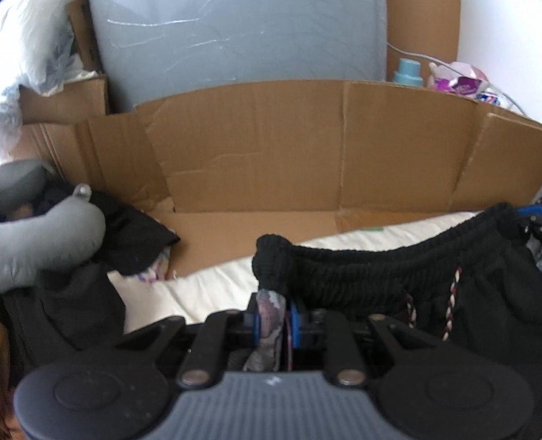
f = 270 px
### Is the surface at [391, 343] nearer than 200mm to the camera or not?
Yes

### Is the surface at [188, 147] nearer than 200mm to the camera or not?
No

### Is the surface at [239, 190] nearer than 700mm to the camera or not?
Yes

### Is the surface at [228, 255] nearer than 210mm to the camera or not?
No

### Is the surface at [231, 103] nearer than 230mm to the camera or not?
No

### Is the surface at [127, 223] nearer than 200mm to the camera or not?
No

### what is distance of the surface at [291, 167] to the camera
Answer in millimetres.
About 397mm

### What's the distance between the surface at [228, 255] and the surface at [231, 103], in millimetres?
About 216mm

